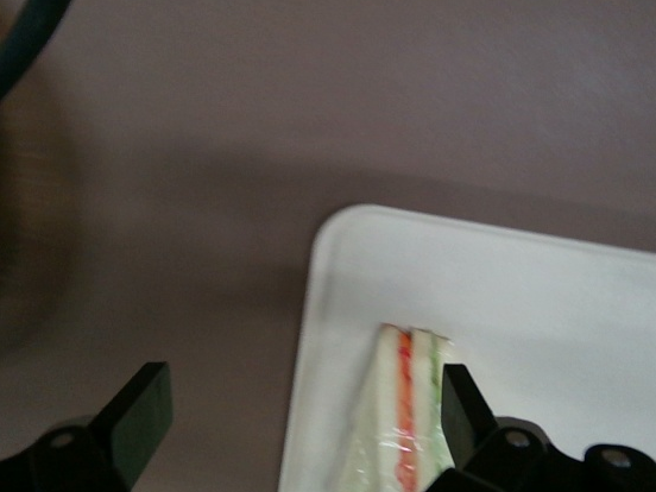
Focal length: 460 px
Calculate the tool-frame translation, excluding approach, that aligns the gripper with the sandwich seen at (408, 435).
Go 2.0 in right and 3.8 in down.
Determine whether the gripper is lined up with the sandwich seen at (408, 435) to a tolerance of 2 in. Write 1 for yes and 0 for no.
0
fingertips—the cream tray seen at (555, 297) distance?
The gap is 7.3 in.
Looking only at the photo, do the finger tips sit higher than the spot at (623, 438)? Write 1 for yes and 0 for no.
1.
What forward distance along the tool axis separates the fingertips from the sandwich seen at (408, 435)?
About 4.0 in along the axis.
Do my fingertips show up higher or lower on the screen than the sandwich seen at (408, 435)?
The fingertips are higher in the image.
